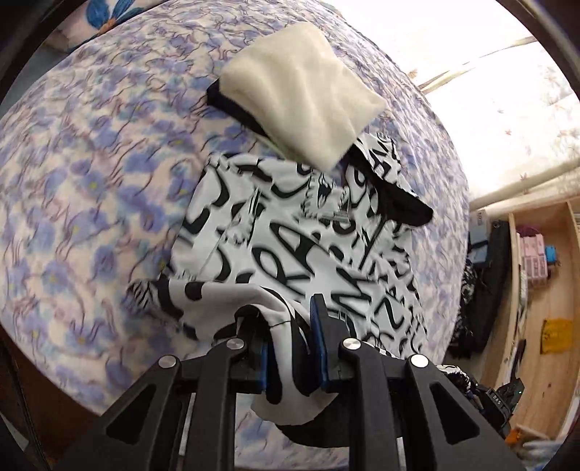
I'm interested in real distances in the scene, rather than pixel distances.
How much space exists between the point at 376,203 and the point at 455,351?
1.091 metres

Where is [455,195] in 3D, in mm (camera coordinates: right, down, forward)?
(730, -214, 761)

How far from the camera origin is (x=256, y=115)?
1.035 feet

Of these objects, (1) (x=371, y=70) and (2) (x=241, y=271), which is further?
(1) (x=371, y=70)

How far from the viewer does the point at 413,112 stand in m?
0.687

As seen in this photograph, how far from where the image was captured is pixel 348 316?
0.355 meters

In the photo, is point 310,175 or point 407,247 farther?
point 407,247

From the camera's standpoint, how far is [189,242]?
0.860 feet

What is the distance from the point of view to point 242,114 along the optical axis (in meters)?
0.331

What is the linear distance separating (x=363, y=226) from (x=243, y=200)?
24.5 cm

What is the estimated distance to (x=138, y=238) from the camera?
244 mm

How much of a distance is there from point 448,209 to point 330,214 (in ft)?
2.014

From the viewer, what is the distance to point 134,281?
0.760ft

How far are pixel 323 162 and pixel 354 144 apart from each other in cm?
11.2

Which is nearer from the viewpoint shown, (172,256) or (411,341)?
(172,256)

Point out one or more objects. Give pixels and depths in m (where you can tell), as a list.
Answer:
- folded cream fleece [305,91]: 0.323 m
- blue-flowered bedspread [91,181]
- black-and-white lettered jacket [290,232]: 0.344 m

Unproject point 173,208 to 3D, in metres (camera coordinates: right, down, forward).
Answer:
(-0.154, -0.048, 0.271)

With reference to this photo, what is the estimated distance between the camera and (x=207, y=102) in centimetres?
31.6
